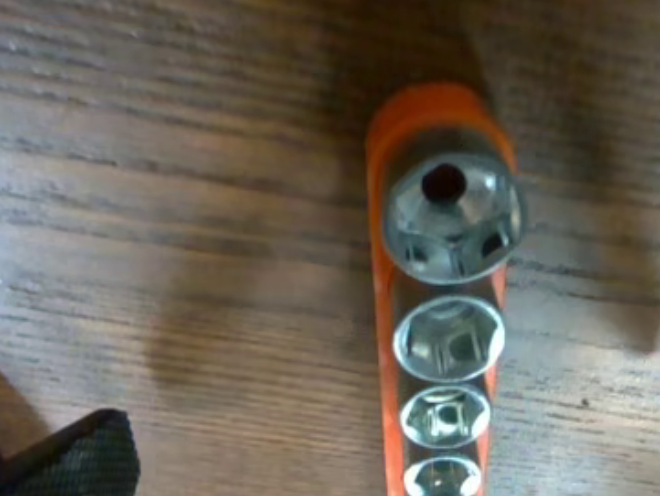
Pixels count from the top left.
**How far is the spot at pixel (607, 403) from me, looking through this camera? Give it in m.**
0.104

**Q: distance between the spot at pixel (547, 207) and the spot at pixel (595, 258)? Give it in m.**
0.013

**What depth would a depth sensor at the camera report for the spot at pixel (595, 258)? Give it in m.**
0.088

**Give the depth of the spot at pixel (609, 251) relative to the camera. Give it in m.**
0.087

